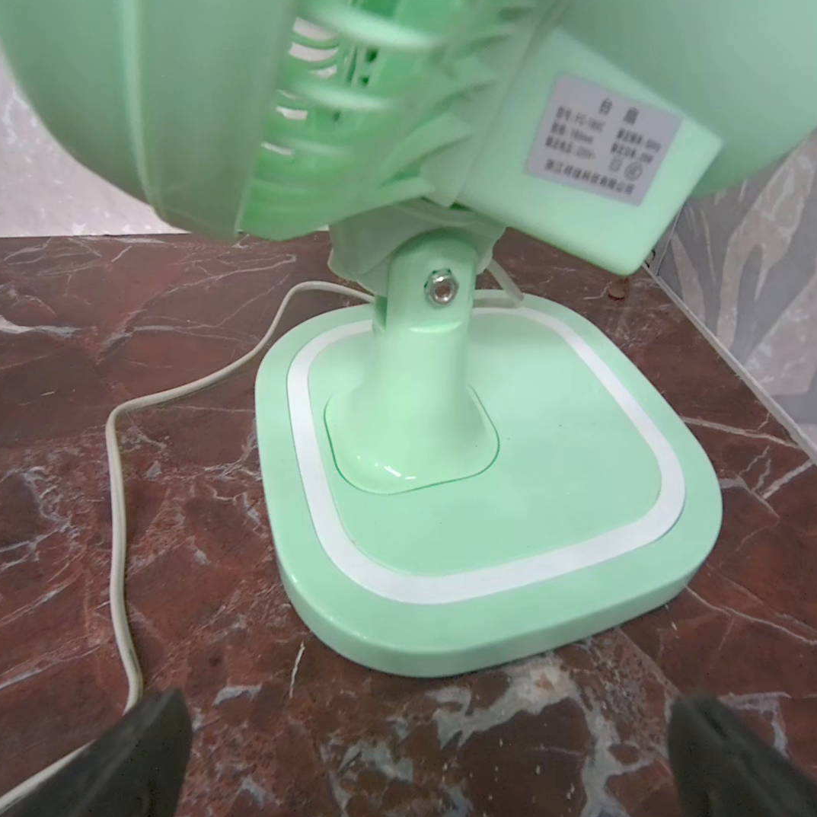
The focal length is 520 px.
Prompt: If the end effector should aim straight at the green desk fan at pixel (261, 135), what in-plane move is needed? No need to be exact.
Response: left 2 centimetres and up 9 centimetres

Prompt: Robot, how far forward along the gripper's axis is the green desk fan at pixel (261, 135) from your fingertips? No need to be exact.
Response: 1 centimetre

